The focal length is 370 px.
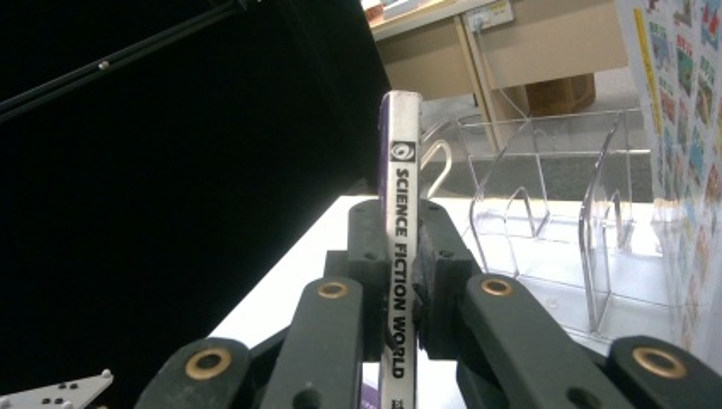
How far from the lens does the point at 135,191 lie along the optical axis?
3.681ft

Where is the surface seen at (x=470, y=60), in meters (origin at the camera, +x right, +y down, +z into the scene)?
(0.453, -0.597, 1.520)

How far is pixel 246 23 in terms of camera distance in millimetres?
1323

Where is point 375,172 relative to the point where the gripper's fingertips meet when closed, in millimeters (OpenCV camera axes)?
(59, -157, 1619)

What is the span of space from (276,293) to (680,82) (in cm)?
47.4

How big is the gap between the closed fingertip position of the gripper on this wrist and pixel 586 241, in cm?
20.5

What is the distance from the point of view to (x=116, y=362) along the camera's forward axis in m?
1.102

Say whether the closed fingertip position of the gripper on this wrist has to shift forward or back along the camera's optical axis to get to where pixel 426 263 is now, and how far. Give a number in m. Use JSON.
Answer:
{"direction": "back", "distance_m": 0.028}

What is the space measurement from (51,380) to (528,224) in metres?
1.268

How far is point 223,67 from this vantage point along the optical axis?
128.7 cm

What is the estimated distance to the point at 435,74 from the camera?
1665mm

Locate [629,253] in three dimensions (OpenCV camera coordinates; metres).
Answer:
(0.249, 0.044, 0.340)

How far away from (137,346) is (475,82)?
1.589m

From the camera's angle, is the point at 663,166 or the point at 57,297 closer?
the point at 663,166

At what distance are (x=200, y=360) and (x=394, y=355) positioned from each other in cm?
4.5

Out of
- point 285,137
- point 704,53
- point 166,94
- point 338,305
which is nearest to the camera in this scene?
point 338,305

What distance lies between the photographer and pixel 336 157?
1.699m

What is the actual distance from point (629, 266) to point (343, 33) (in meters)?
1.278

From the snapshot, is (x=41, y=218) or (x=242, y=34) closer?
(x=41, y=218)

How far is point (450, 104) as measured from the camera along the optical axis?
7.723 ft

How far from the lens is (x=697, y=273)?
199mm

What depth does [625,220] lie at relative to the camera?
0.360 meters

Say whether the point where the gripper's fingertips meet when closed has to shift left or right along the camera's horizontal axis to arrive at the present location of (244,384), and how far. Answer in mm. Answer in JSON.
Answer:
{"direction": "left", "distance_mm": 26}

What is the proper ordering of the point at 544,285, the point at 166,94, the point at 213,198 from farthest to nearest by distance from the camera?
the point at 213,198, the point at 166,94, the point at 544,285

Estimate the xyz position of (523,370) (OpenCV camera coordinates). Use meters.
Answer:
(0.023, 0.023, 0.051)

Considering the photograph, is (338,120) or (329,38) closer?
(329,38)

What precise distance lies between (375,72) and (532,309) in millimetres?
1466
